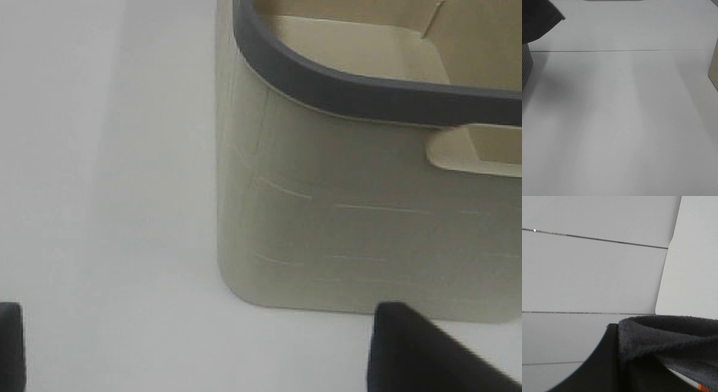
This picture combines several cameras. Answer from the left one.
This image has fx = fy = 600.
the beige bin at pixel (381,222) lateral side vs the fingertips: Right.
the beige bin at pixel (381,222) offset from the gripper tips along pointing direction: 17.7 cm.
